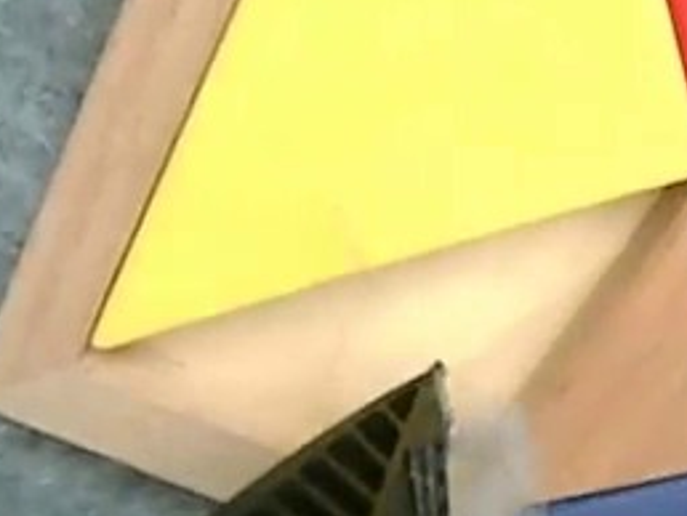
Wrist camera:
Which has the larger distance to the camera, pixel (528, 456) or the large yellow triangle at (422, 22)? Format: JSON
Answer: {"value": "pixel (528, 456)"}
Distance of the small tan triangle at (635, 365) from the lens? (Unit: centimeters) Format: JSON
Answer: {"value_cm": 13.1}
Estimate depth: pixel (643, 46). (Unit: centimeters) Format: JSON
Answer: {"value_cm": 11.3}
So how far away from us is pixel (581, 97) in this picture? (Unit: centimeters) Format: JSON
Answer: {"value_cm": 11.6}
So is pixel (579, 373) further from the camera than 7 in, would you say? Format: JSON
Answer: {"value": false}
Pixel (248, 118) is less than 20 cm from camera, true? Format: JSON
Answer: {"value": true}
